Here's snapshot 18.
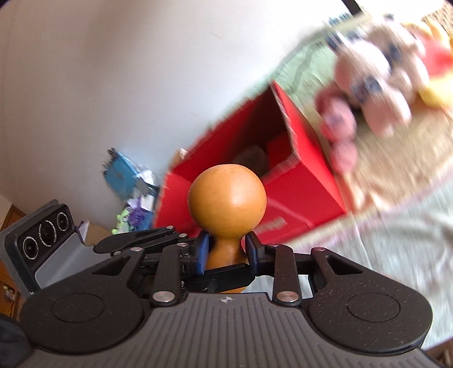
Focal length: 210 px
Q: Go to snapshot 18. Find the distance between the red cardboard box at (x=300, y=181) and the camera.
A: 202 mm
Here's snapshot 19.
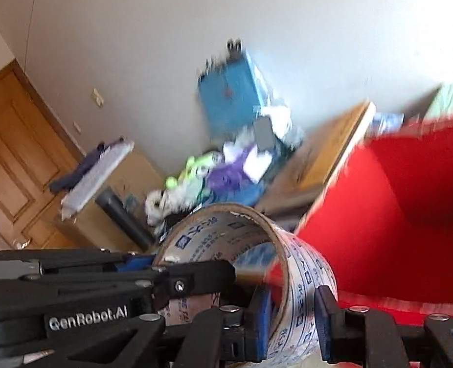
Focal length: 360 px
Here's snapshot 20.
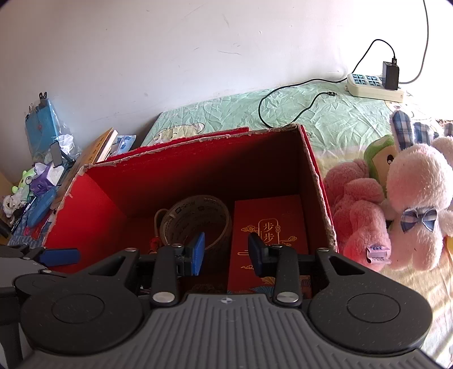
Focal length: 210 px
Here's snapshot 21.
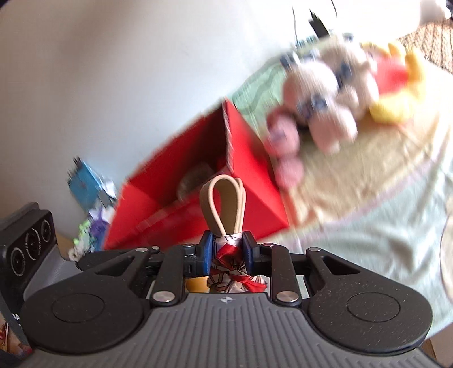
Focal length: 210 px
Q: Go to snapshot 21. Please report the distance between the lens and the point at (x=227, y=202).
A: 140 mm
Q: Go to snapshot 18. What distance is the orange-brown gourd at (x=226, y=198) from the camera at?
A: 122 mm
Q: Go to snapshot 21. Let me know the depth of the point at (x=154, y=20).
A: 516 mm
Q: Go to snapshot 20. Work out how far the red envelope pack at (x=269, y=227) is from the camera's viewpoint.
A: 226 mm
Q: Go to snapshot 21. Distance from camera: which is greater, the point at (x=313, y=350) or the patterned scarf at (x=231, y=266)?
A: The patterned scarf at (x=231, y=266)
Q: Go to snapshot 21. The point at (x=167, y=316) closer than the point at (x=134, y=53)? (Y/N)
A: Y
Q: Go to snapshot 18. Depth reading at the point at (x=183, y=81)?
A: 709 mm
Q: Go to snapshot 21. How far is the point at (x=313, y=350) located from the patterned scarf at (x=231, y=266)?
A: 88 mm
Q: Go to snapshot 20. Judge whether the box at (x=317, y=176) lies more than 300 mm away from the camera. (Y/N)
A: N
